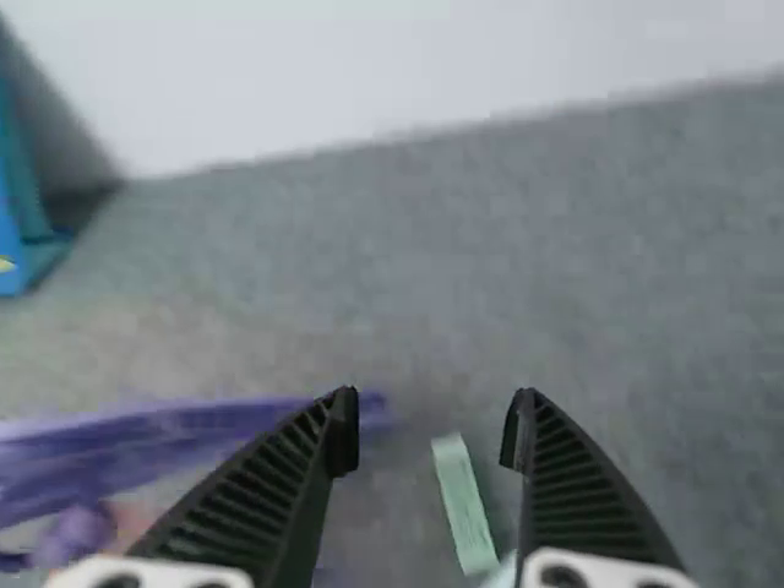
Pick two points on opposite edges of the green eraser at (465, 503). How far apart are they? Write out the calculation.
Physical size ≈ 1.7 cm
Opposite edges: (445, 509), (482, 499)
Size in the image = sqrt((482 - 445)^2 + (509 - 499)^2) = 38 px
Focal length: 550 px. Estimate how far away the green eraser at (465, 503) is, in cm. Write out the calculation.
Depth = focal length * physical size / size in the image = 550 * 1.7 / 38 = 24.6 cm
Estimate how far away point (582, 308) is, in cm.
31.1
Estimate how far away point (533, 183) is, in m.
0.386
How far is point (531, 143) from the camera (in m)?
0.414
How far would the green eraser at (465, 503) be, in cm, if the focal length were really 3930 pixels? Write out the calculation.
Depth = focal length * physical size / size in the image = 3930 * 1.7 / 38 = 175.8 cm
